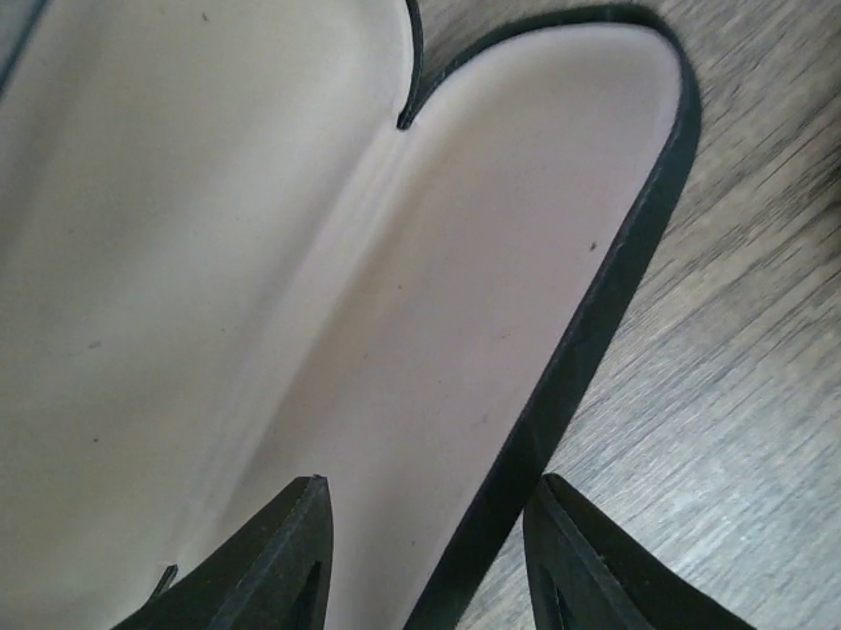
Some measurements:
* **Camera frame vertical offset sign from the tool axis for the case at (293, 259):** up
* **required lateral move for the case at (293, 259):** left
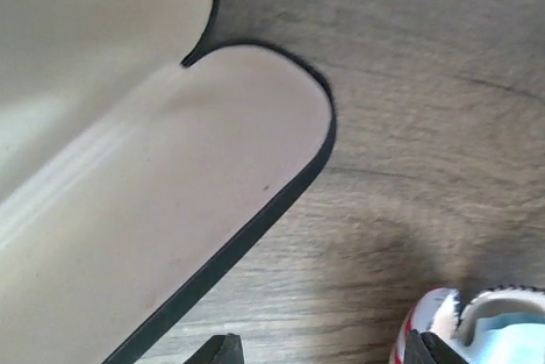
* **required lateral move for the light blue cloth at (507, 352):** right
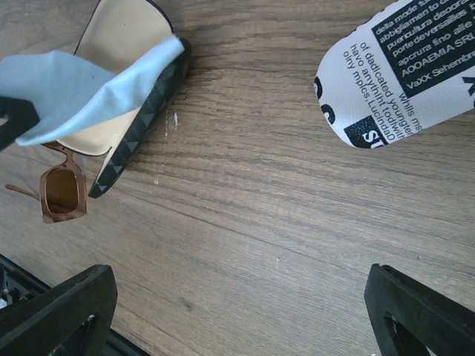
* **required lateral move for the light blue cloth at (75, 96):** left
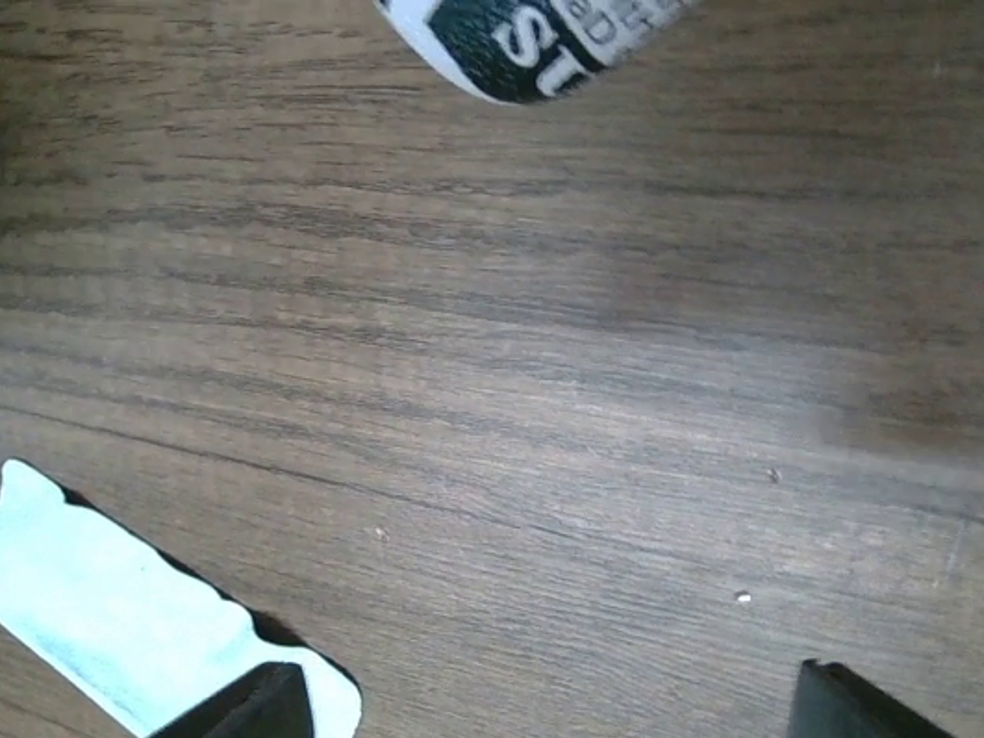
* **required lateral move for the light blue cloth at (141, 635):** left
